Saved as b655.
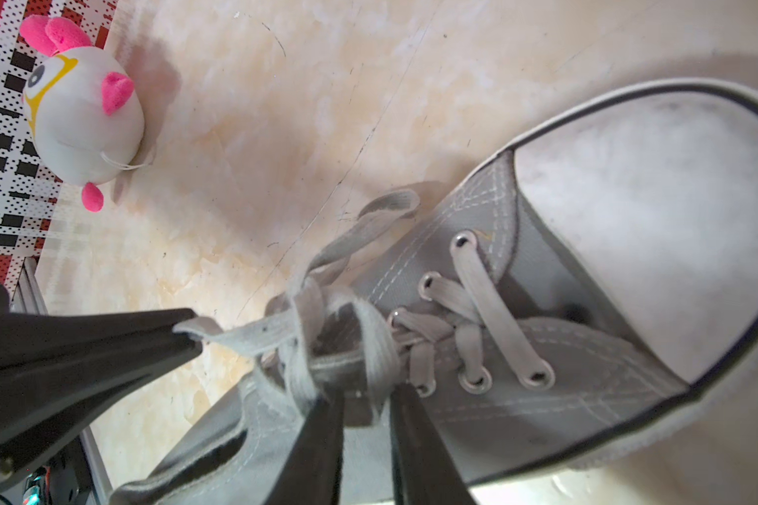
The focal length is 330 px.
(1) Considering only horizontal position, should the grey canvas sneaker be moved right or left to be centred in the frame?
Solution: left
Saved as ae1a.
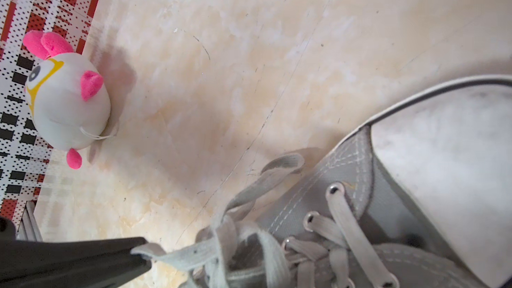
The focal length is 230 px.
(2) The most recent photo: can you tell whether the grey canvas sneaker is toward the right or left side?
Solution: right
